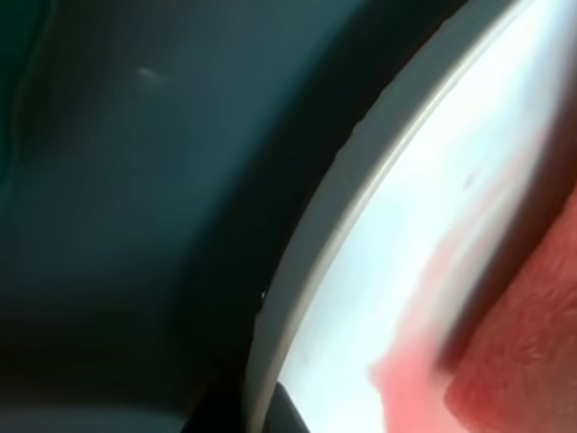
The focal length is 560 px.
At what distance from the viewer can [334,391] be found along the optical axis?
101 mm

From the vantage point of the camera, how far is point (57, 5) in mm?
64

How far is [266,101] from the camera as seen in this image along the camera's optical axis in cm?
8.0

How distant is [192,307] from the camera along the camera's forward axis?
8.9cm

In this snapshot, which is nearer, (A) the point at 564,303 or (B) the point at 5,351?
(B) the point at 5,351

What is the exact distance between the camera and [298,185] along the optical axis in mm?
86

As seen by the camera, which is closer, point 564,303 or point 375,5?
point 375,5

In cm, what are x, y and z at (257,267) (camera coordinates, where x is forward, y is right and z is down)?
(9.0, -0.5, 0.8)

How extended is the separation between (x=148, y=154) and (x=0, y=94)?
0.020m

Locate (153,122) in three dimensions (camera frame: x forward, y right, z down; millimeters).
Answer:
(74, -18, -13)

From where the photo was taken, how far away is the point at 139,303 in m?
0.085

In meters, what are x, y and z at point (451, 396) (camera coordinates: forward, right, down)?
(0.111, 0.031, 0.035)

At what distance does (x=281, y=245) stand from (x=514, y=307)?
0.154 ft

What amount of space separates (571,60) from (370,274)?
0.046 m

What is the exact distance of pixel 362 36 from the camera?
80 millimetres

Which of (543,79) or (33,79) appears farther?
(543,79)

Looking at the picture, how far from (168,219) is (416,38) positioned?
45 millimetres

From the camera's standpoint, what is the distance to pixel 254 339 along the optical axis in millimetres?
93

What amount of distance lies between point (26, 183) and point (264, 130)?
1.33 inches

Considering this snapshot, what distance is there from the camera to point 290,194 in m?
0.086

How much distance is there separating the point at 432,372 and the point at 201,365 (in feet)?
0.147
